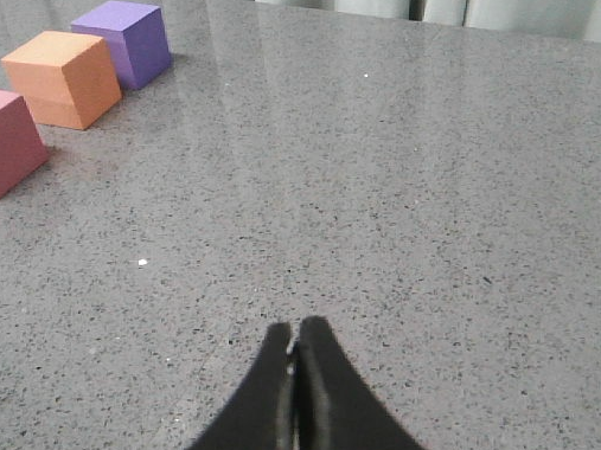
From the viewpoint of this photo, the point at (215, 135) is 0.483m away.
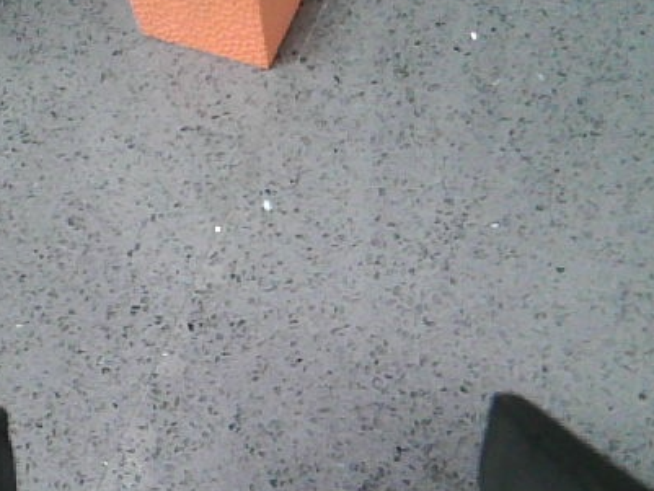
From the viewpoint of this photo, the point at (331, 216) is 0.304m away.
